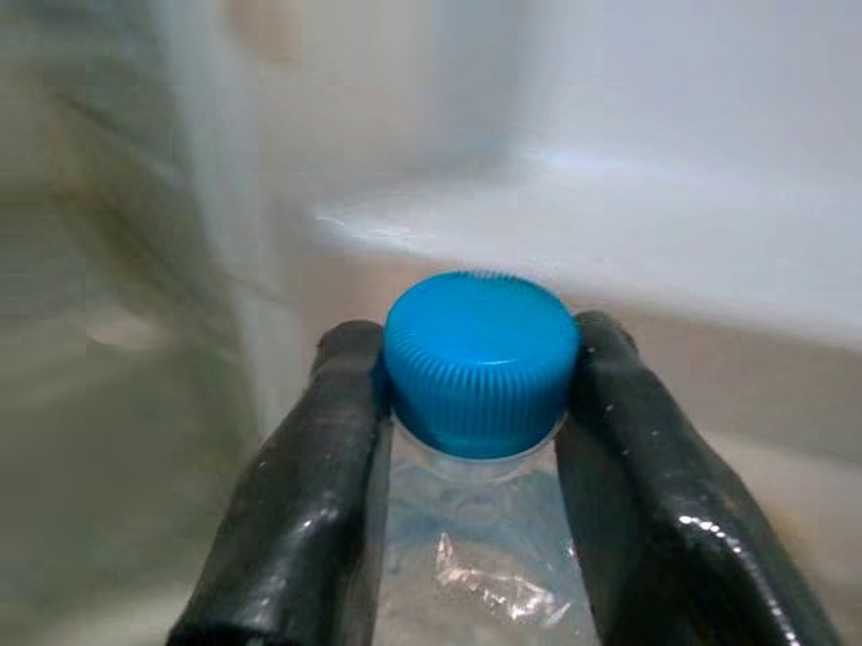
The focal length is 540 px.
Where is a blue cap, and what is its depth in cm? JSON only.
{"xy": [481, 360], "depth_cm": 7.5}
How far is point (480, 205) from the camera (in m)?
0.182
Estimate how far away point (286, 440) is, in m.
0.064
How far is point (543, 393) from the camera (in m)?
0.077
